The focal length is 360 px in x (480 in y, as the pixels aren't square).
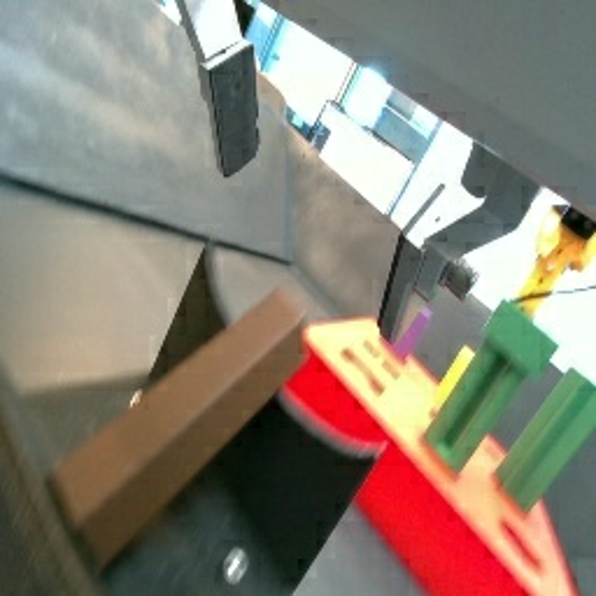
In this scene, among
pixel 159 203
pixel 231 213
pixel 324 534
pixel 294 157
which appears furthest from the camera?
pixel 294 157

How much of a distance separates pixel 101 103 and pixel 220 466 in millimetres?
290

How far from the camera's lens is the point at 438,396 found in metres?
0.395

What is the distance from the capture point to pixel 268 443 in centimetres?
17.5

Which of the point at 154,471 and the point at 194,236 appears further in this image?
the point at 194,236

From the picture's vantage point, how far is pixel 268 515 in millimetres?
174

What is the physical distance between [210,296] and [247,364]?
0.059 metres

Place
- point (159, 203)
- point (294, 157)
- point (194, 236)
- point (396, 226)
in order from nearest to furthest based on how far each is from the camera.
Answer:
point (159, 203) < point (194, 236) < point (396, 226) < point (294, 157)

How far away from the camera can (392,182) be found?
2276mm

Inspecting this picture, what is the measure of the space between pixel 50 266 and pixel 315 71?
12.362 ft

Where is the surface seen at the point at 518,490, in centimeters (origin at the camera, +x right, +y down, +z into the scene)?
(19.1, 12.2, 30.3)

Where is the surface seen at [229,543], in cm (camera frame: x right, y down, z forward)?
(-2.8, 8.4, 16.4)

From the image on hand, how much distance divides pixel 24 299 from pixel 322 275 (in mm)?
473

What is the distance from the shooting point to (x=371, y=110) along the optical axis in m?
3.431

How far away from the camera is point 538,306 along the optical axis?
55.0cm

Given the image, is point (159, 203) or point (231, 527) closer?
point (231, 527)

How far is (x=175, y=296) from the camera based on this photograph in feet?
1.016

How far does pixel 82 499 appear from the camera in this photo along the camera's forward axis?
0.356 feet

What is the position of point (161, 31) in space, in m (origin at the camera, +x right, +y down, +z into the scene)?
(-0.153, -0.235, 0.424)

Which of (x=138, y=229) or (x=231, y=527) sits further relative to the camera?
(x=138, y=229)

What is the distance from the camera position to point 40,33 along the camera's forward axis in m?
0.298

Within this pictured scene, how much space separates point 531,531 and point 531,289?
35.6 centimetres

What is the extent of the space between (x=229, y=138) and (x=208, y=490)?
12.9 centimetres
